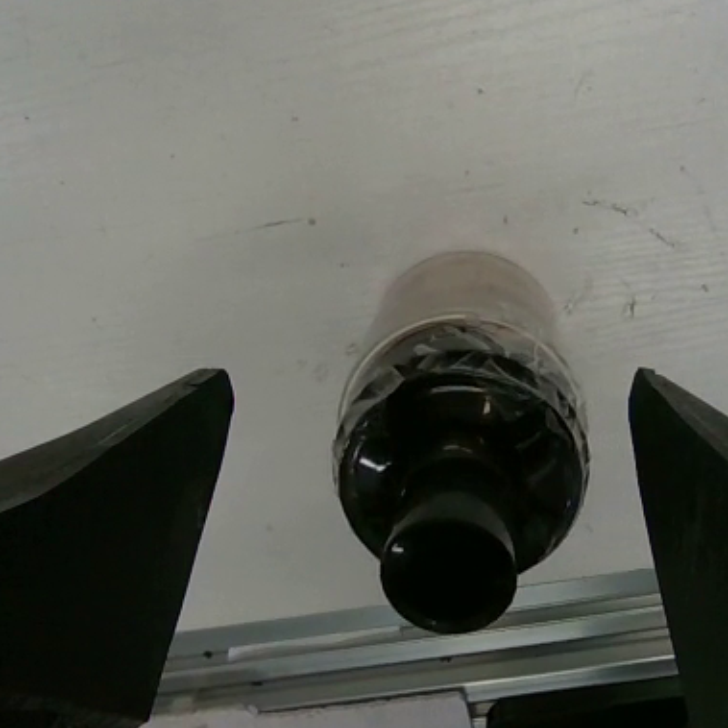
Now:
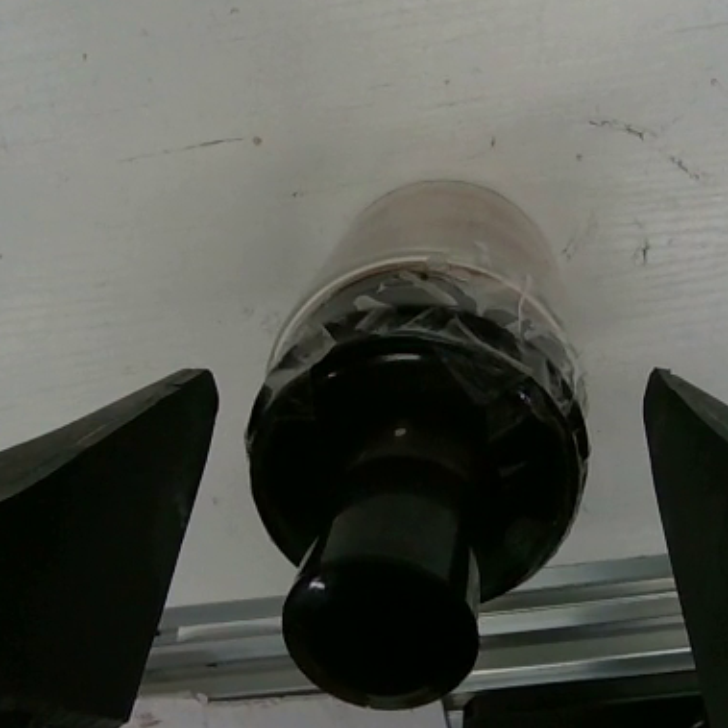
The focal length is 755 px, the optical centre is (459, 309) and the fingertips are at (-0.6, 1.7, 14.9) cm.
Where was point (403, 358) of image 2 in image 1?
[453, 389]
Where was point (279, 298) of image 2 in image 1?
[328, 351]
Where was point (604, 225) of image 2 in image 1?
[597, 286]
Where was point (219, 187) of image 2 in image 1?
[281, 260]
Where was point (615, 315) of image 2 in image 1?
[609, 360]
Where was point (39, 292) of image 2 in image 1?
[126, 350]
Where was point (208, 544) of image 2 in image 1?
[259, 568]
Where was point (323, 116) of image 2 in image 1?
[367, 201]
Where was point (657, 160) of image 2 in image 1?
[639, 232]
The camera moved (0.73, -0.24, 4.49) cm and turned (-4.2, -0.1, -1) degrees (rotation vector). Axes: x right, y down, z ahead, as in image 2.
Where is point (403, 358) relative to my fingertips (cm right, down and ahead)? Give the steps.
Same point in image 1: (453, 389)
Lens distortion: small
With the camera's turn undone = (453, 389) rotated by (4.2, 0.1, 1) degrees = (453, 333)
Shift in x = 453 − 403 = 50 px
Pixels from centre = 453 − 459 = -6 px
Depth = (focal length × move right − pixels from centre × move ahead) / shift = (755 × 0.73 − (-6) × 4.49) / 50 = (551.15 − (-26.94)) / 50 = 578.09 / 50 = 11.6 cm
Right of the camera = (x − centre x) × depth / focal length = (403 − 459) × 11.6 / 755 = -0.9 cm
Down from the camera = (y − centre y) × depth / focal length = (358 − 309) × 11.6 / 755 = 0.8 cm
From the fingertips = (right, down, depth) − fingertips = (-0.9, 0.8, 11.6) − (-0.6, 1.7, 14.9) = (-0.3, -0.9, -3.3) cm
If I closed now, would that point be between the fingertips? no
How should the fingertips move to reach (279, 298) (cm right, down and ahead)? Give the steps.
Same point in image 1: (328, 351)
Lens distortion: small
With the camera's turn undone = (328, 351) rotated by (4.2, 0.1, 1) degrees = (329, 293)
Shift in x = 329 − 279 = 50 px
Pixels from centre = 329 − 459 = -130 px
Depth = (focal length × move right − pixels from centre × move ahead) / shift = (755 × 0.73 − (-130) × 4.49) / 50 = (551.15 − (-583.7)) / 50 = 1134.85 / 50 = 22.7 cm
Right of the camera = (x − centre x) × depth / focal length = (279 − 459) × 22.7 / 755 = -5.4 cm
Down from the camera = (y − centre y) × depth / focal length = (298 − 309) × 22.7 / 755 = -0.3 cm
From the fingertips = (right, down, depth) − fingertips = (-5.4, -0.3, 22.7) − (-0.6, 1.7, 14.9) = (-4.8, -2.0, 7.8) cm
If I closed now, would that point be between the fingertips? no
